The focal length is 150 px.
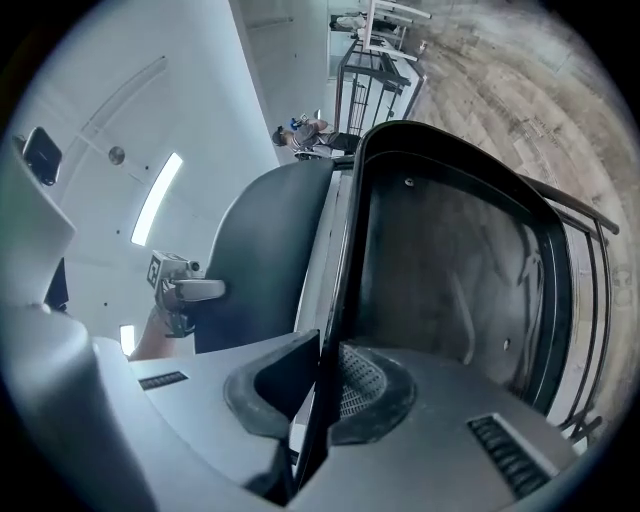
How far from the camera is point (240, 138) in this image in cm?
234.9

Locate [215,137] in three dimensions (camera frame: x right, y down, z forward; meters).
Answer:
(-2.187, -2.453, 2.220)

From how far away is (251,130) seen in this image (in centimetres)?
215.8

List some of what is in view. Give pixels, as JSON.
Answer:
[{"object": "backrest", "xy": [265, 250]}, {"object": "seat", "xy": [451, 269]}]

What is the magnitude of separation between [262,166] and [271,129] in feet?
3.443

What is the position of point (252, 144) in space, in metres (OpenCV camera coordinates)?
(-1.419, -2.296, 2.496)

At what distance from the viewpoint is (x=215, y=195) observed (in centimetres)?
296.8

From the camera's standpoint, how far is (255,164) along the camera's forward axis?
3080 mm

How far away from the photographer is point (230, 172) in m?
3.180

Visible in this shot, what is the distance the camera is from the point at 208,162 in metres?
2.436

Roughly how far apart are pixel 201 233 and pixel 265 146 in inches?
92.54

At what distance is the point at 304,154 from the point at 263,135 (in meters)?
1.634

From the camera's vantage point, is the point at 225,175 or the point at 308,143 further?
the point at 225,175

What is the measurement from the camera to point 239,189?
3754 mm

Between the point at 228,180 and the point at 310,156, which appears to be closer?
the point at 310,156

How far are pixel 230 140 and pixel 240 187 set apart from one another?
1.477 meters

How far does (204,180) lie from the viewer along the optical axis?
2521 mm
